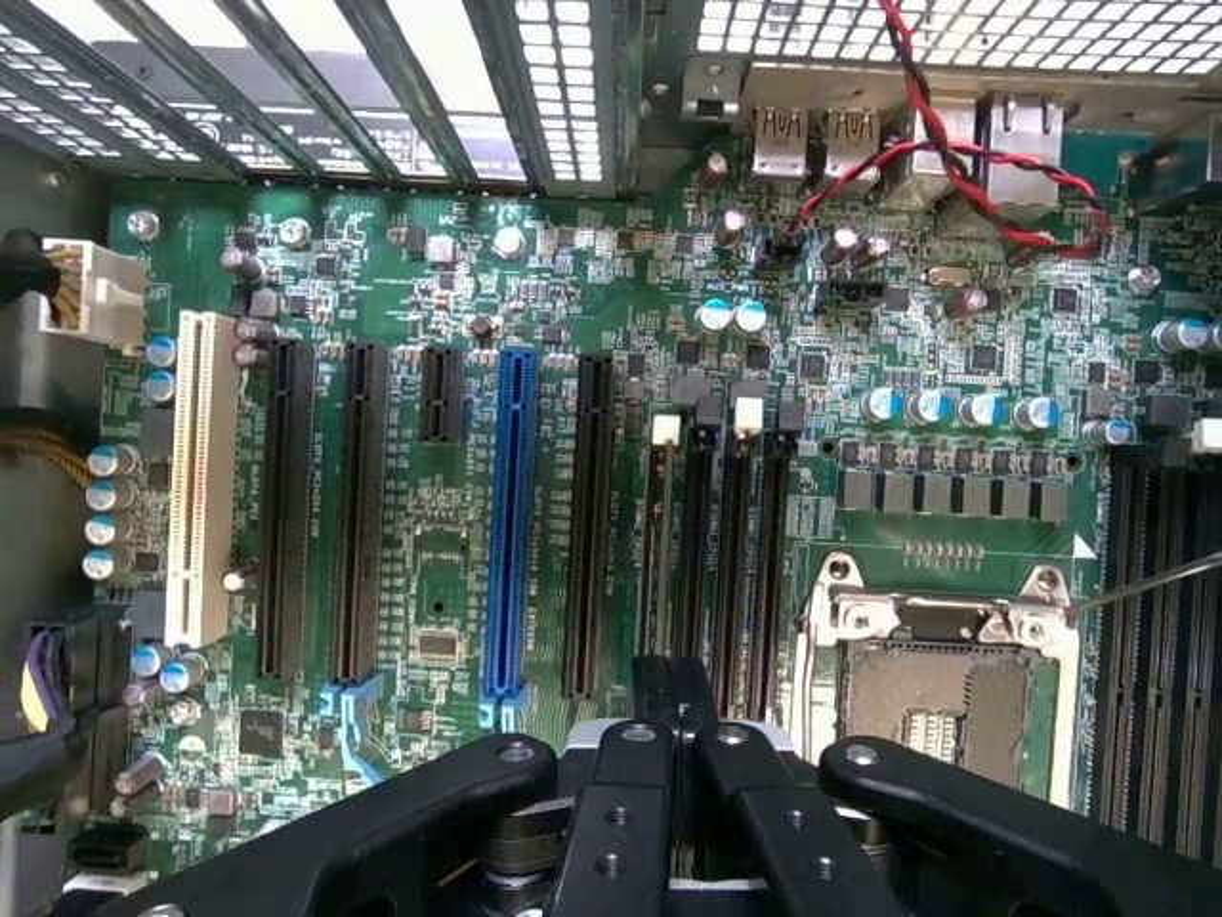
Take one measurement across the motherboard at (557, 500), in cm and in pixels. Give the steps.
True span ≈ 27.0 cm
Opposite edges: (95, 532), (1107, 463)
Span in the image = √((1107 - 95)² + (532 - 463)²) = 1014 px
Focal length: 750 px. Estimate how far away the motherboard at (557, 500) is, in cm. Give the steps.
Distance = focal length · true span / span in the image = 750 · 27.0 / 1014 = 20.0 cm
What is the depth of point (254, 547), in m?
0.204
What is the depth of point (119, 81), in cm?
15.0
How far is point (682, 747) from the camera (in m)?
0.120
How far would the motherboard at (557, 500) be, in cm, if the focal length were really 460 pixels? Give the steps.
Distance = focal length · true span / span in the image = 460 · 27.0 / 1014 = 12.2 cm
